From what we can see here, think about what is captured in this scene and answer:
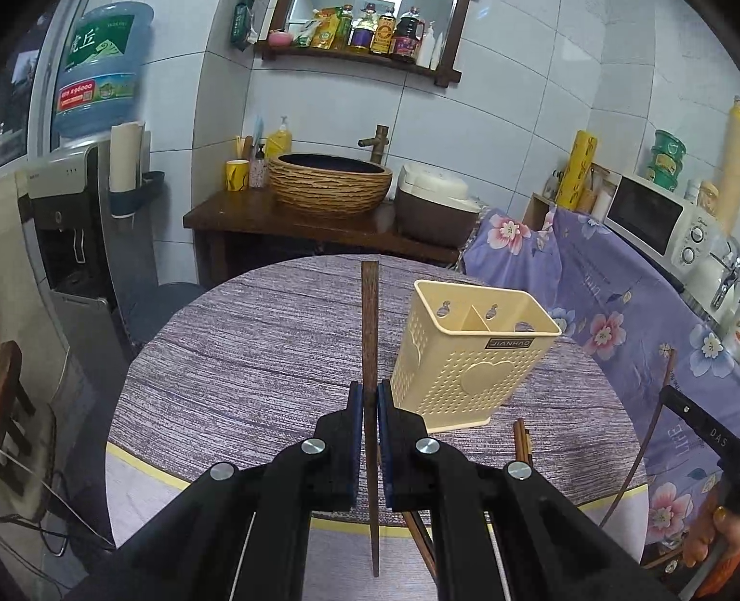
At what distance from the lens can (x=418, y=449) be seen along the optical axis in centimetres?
7.2

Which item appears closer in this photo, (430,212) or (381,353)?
(381,353)

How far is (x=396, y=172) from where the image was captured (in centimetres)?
112.1

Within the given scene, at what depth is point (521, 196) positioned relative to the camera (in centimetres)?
118.7

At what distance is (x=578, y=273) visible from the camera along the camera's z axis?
86.4 centimetres

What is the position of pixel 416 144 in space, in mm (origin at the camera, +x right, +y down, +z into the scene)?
(185, -627, 1061)

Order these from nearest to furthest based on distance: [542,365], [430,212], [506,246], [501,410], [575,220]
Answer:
[501,410], [542,365], [430,212], [506,246], [575,220]

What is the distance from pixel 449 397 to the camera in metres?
0.271

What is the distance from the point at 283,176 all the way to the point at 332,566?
819mm

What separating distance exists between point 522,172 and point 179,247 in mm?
1405

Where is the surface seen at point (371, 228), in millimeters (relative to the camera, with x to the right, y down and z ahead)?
(5, -201, 809)

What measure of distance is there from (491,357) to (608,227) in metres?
1.036

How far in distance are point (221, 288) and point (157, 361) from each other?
0.178 metres

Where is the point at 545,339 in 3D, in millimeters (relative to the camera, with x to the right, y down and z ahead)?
(164, 35, 241)

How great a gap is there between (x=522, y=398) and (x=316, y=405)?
0.288m

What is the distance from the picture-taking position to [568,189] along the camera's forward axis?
0.955 metres

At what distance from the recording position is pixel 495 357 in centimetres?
23.9

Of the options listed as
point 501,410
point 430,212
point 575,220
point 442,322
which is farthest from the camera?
point 575,220

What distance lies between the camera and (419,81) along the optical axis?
905 millimetres

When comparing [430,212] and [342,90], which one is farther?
[342,90]

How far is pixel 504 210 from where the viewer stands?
1229mm

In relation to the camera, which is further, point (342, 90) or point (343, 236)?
point (342, 90)

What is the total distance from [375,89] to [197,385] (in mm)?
1127
